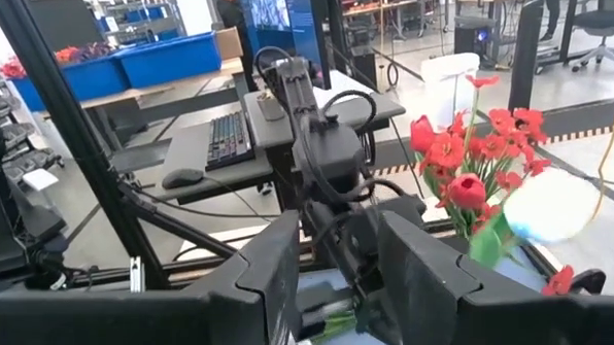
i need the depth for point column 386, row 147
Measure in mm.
2915 millimeters.
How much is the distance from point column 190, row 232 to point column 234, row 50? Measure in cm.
194.6 centimeters.
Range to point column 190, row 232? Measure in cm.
63.2 centimeters.
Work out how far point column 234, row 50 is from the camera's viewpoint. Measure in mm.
2301 millimeters.
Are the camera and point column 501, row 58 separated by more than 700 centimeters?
No.
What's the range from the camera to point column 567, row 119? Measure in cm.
283.6 centimeters.
